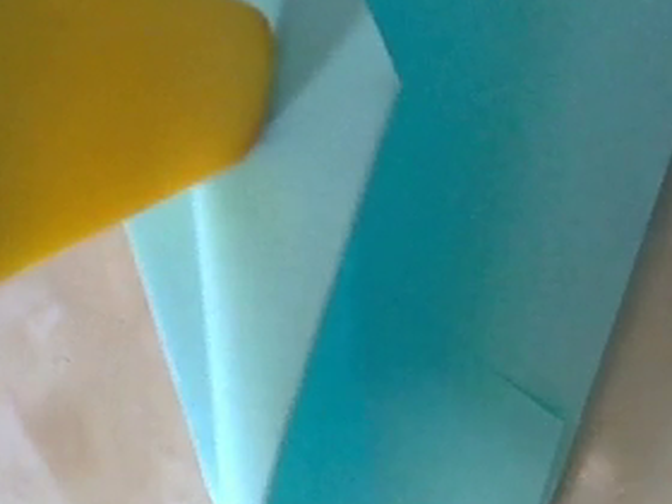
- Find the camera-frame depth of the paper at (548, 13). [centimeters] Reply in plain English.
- From the lens, the paper at (548, 13) is about 9.9 centimeters away.
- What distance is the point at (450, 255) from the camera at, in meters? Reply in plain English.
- The point at (450, 255) lies at roughly 0.111 meters from the camera.
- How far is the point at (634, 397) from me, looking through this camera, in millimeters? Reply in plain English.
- The point at (634, 397) has a depth from the camera of 99 millimeters.
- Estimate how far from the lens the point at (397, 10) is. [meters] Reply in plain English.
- In this image, the depth of the point at (397, 10) is roughly 0.111 meters.
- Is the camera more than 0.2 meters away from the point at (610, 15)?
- No.
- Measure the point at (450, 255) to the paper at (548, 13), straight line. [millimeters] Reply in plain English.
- The estimated distance from the paper at (548, 13) to the point at (450, 255) is 29 millimeters.
